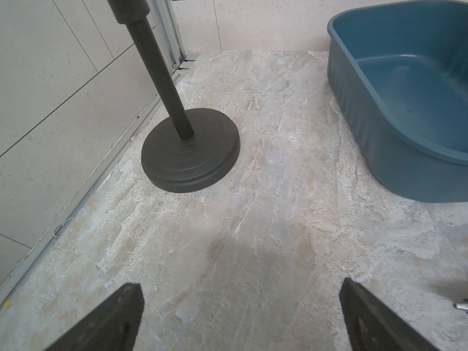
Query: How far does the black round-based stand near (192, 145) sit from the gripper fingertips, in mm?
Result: About 159 millimetres.
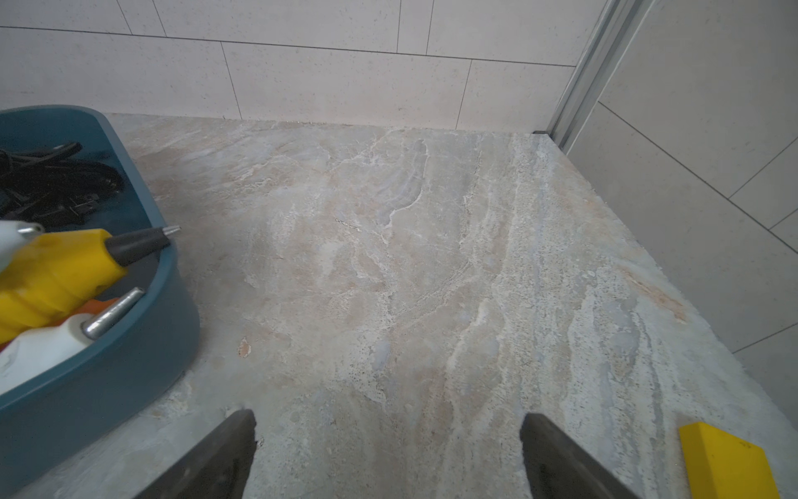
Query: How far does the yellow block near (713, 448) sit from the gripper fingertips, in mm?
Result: About 186 millimetres.
